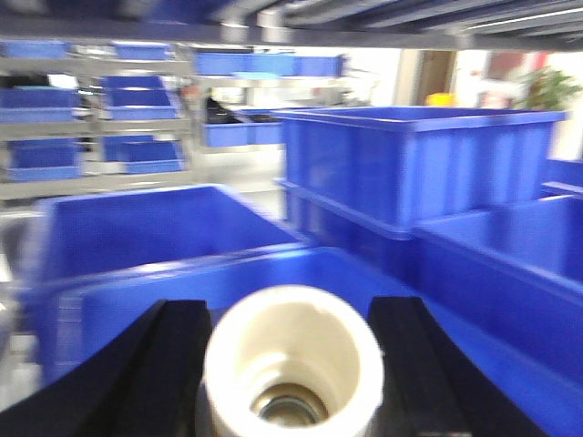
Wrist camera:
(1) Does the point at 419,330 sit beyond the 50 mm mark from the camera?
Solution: Yes.
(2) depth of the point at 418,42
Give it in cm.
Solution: 107.7 cm.
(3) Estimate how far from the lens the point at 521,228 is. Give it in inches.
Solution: 29.5 in.
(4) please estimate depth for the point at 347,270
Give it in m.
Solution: 0.566 m.
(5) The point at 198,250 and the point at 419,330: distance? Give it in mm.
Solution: 886 mm.
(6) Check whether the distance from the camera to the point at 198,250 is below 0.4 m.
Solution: No.
